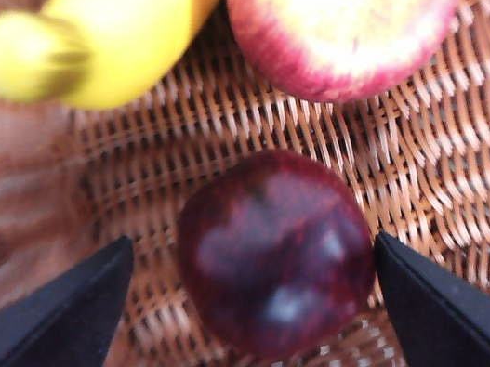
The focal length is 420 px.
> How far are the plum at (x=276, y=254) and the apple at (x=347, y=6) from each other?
6.8 centimetres.
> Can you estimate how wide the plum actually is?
5.3 centimetres.
